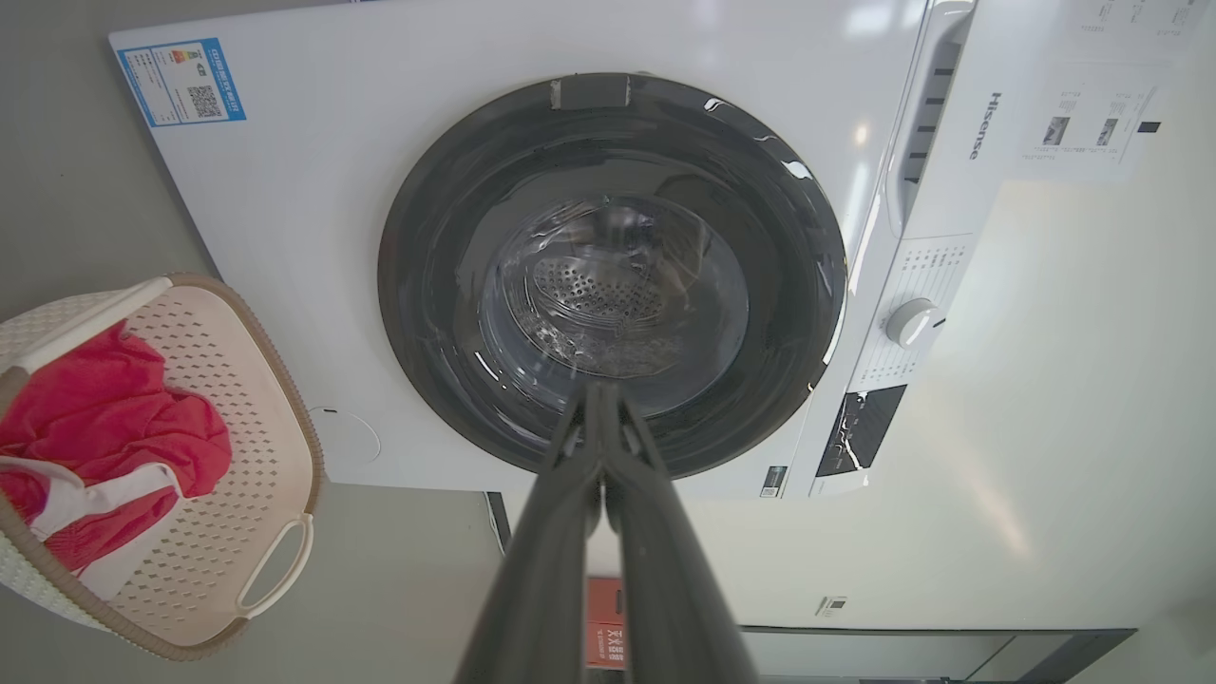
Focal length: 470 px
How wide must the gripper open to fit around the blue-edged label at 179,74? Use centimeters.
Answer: 7.6 cm
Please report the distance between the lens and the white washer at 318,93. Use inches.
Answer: 17.8 in
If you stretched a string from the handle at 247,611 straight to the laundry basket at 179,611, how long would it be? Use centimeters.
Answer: 5.9 cm
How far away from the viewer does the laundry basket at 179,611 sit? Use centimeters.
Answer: 42.4 cm
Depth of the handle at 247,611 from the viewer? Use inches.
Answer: 17.4 in
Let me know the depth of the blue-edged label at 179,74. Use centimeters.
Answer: 44.9 cm
